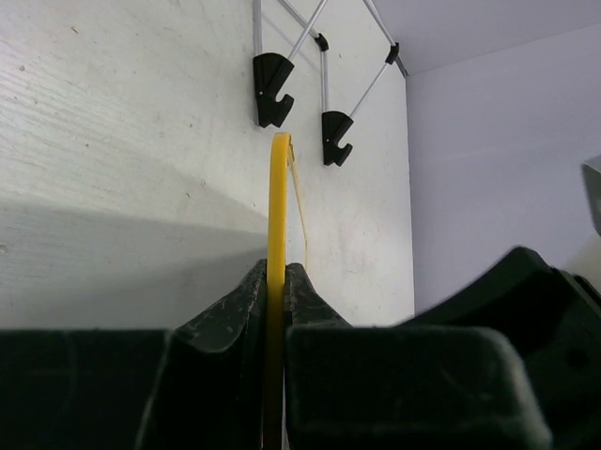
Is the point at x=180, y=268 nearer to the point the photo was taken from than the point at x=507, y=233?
yep
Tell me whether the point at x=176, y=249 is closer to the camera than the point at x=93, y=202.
nope
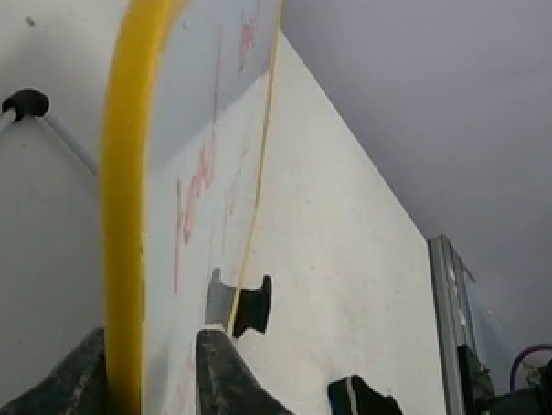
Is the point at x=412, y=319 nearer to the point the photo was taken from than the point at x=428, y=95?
yep
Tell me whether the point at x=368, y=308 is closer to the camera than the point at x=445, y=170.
yep
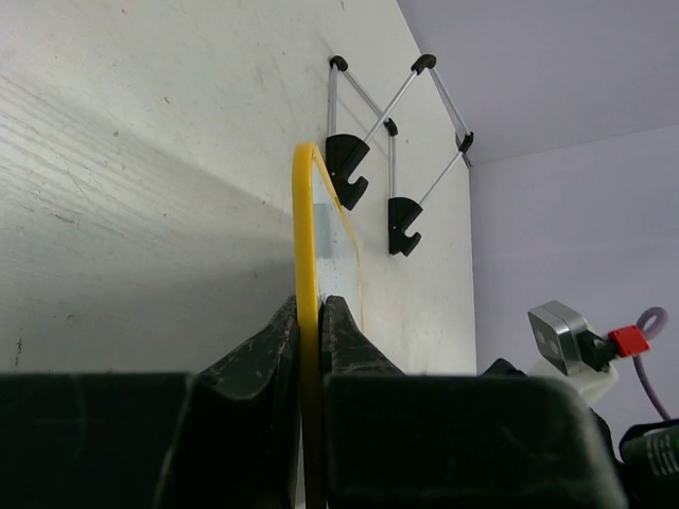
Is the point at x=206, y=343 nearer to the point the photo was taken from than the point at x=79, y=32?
nope
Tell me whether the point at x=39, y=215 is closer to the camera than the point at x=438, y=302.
yep
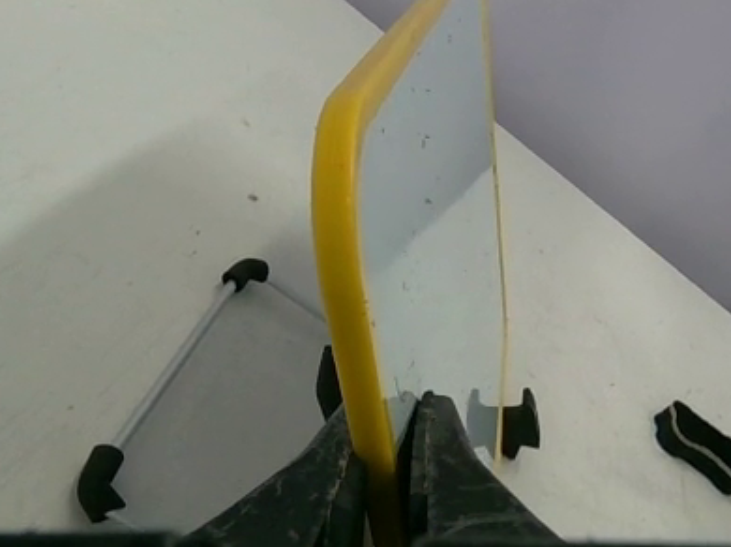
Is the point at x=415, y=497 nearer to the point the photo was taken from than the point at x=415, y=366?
yep
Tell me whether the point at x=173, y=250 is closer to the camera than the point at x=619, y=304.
yep
